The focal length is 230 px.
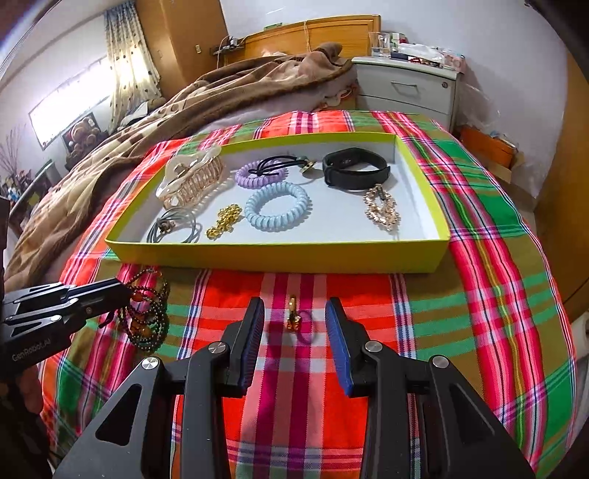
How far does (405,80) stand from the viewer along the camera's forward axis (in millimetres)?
564

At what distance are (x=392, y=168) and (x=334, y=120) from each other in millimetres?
145

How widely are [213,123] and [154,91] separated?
87.12 inches

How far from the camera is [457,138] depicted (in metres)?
0.709

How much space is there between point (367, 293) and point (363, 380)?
0.238ft

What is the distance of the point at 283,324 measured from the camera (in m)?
0.130

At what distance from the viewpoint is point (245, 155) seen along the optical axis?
0.791 ft

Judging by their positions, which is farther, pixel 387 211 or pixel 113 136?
pixel 113 136

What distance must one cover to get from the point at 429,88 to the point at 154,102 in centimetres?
241.3

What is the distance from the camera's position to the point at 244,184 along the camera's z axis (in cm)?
21.7

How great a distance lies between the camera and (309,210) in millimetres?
183

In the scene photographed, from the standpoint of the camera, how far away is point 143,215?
21.2 cm

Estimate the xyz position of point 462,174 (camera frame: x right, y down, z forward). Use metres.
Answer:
(0.186, -0.080, 0.188)

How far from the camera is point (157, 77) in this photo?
1.567 meters

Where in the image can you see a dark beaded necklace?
[147,317]

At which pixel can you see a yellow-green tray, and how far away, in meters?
[258,258], 0.137 meters

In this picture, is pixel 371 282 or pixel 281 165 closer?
pixel 371 282

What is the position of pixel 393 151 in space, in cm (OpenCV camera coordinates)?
(10.7, -10.1, 20.8)

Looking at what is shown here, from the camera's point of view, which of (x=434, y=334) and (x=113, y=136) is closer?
(x=434, y=334)
